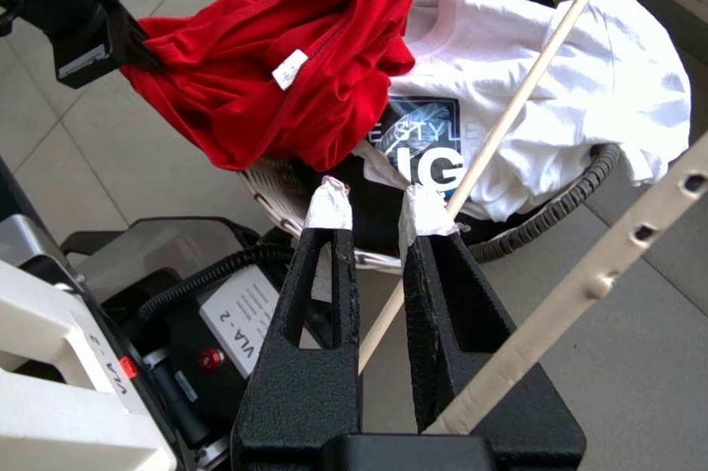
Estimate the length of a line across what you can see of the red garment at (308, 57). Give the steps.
Physical size: about 21.8 cm
Edge pixels: (159, 57), (411, 57)
Size in the image = 411 - 159 = 252 px
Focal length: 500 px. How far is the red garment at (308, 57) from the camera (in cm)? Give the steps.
Distance = focal length * physical size / size in the image = 500 * 21.8 / 252 = 43.3 cm
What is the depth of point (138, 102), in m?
0.994
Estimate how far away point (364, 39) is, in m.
0.376
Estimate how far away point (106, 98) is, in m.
1.028
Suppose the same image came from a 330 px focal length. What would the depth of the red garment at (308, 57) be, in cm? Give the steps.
Distance = focal length * physical size / size in the image = 330 * 21.8 / 252 = 28.5 cm
